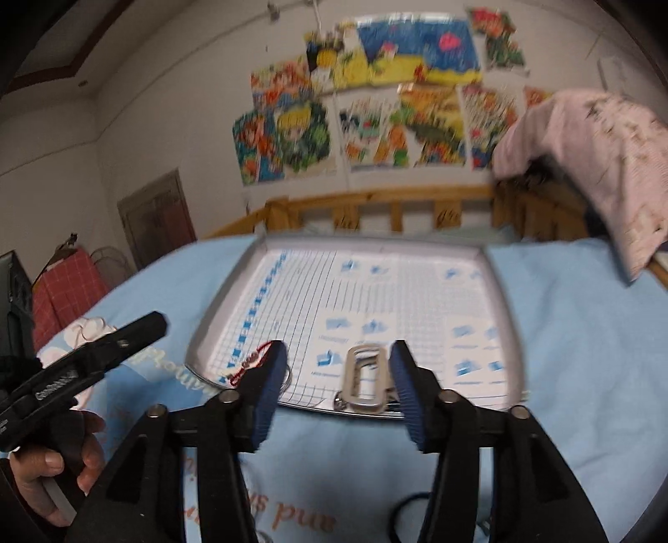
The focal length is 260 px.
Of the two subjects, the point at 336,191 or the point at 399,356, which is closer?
the point at 399,356

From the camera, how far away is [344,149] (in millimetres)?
1028

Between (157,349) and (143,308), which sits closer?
(157,349)

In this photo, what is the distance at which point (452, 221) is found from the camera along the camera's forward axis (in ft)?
3.315

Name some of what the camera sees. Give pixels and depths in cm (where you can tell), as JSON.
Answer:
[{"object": "tray", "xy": [497, 294], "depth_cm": 28.3}, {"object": "pink cloth", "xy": [597, 159]}, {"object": "red cord", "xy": [251, 361]}, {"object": "wooden bed rail", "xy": [397, 209], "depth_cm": 106.3}, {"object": "clasp", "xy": [365, 378], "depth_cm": 24.0}]

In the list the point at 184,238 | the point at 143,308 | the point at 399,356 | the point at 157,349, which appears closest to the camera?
the point at 399,356

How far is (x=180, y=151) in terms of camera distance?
1205 mm

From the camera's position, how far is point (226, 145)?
3.723ft

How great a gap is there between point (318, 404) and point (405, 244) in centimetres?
25.6

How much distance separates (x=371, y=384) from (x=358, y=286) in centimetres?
14.0

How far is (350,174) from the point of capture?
107.8cm

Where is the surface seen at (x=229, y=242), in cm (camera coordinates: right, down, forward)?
(-21.4, -8.0, 48.1)

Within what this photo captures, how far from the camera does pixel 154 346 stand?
10.36 inches

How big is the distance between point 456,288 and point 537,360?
0.147m

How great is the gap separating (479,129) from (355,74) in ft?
1.905

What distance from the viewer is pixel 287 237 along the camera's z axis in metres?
0.405

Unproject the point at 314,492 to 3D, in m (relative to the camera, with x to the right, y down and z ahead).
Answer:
(-0.017, 0.162, 0.149)

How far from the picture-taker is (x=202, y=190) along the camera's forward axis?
130.0cm
